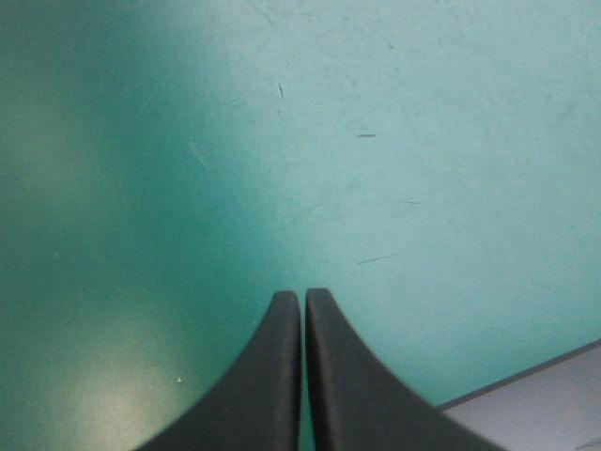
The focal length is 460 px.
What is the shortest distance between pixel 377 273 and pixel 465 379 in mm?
60

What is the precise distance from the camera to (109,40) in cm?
25.9

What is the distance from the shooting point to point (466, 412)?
8.14 inches

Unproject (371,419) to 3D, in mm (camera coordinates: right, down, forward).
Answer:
(10, 30, 64)

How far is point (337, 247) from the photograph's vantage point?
0.744 ft

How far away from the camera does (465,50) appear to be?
25.2cm

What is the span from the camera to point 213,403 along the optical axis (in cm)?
7.0

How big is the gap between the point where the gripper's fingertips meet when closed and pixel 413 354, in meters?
0.113

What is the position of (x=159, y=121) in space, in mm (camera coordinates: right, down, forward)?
(-73, -43, 247)

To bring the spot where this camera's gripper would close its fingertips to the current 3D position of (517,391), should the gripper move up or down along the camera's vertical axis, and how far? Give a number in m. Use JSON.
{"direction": "down", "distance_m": 0.053}

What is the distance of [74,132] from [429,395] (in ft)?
0.715

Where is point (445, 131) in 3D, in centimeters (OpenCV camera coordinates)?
(7.7, -3.7, 24.1)

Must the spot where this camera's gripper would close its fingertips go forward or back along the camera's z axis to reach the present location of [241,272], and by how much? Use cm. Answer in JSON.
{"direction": "forward", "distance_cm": 10.5}

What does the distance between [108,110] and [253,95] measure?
7.7 cm

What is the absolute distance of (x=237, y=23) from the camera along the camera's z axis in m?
0.256

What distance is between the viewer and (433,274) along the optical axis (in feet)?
0.729

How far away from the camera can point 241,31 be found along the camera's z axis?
25.5 centimetres

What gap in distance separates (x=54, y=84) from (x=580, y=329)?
0.950ft

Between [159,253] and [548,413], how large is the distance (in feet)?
0.630

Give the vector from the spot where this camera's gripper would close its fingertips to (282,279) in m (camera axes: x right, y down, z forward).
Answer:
(-0.008, 0.006, 0.104)

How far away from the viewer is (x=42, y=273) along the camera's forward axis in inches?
8.97

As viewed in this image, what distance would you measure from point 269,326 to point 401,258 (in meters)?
0.140
